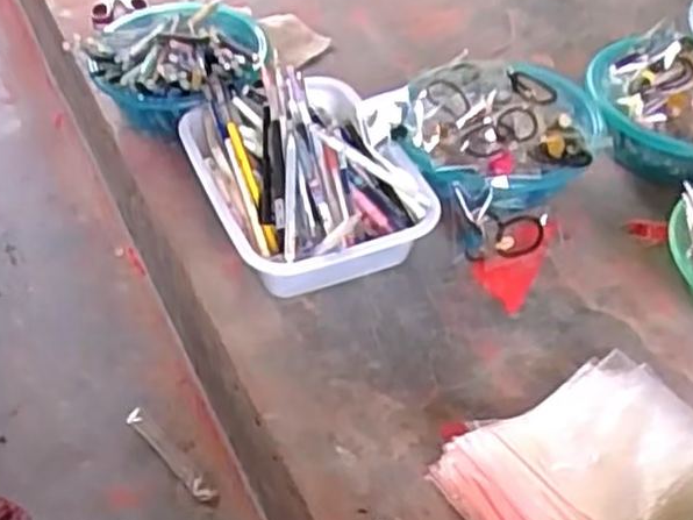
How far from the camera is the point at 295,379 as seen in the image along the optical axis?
2.688 ft

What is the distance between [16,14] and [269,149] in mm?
997

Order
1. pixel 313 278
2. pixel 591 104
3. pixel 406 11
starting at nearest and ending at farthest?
pixel 313 278 < pixel 591 104 < pixel 406 11

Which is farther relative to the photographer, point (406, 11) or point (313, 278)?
point (406, 11)

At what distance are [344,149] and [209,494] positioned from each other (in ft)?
1.331

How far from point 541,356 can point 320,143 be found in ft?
0.995

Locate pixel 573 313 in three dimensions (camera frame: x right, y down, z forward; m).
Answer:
(0.220, 0.055, 0.887)

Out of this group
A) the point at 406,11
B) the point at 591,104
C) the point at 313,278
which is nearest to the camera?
the point at 313,278

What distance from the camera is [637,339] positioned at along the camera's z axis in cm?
87.7

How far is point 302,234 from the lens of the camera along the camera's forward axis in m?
0.861

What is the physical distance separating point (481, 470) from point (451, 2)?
772mm

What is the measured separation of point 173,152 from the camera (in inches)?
41.85

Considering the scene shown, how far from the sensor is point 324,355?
844 millimetres

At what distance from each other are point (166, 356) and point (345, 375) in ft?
1.104

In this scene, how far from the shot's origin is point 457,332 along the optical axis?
87.0 centimetres

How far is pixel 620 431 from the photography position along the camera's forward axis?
2.442 ft

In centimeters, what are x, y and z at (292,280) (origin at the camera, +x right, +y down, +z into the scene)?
(-5.7, 2.2, 85.4)

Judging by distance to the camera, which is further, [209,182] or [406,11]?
[406,11]

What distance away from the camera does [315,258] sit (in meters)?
0.833

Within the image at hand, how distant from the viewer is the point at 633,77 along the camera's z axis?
3.369 feet

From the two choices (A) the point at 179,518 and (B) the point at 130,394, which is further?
(B) the point at 130,394

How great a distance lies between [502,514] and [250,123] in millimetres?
492

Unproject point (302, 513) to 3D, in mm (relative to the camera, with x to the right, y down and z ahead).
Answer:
(-41, 224, 743)
